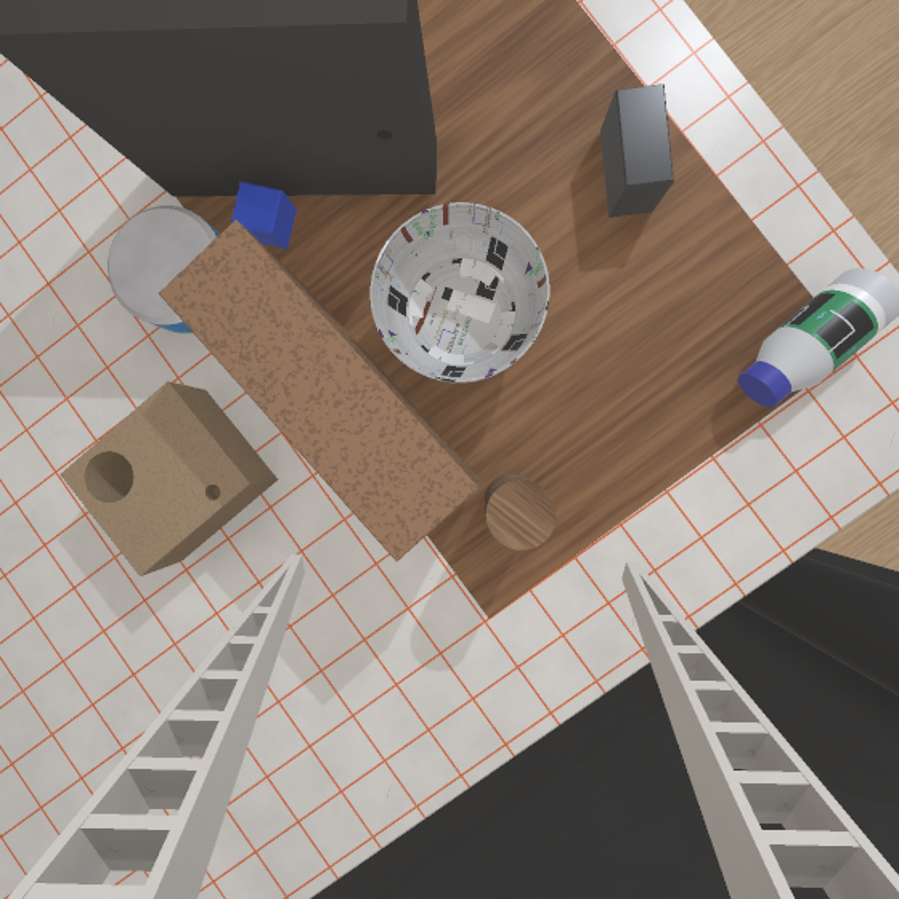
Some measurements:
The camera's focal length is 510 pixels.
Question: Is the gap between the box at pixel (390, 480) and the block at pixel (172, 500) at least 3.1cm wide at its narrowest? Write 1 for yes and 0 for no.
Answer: 1

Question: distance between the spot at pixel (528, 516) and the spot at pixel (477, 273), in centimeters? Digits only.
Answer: 18.7

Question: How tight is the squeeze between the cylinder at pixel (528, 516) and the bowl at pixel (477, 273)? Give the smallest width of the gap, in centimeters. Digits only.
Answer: 6.4

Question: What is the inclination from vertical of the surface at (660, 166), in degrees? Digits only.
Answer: 90

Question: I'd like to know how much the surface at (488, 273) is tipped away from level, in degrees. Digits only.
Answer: 49

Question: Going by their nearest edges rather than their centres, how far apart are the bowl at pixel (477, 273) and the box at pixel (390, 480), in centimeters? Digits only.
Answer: 1.4

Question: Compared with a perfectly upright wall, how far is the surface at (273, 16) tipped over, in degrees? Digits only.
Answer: 90

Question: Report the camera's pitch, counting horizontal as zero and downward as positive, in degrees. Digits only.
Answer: 87

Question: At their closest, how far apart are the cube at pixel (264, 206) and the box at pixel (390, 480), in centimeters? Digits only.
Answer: 2.8

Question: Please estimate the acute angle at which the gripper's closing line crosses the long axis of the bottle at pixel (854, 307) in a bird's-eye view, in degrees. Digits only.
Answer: 42

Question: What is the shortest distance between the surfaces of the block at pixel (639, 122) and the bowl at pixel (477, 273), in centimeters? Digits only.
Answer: 7.4

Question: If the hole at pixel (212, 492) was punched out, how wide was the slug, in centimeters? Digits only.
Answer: 1.1

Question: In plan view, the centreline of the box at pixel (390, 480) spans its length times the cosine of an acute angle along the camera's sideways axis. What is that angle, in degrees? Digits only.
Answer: 48

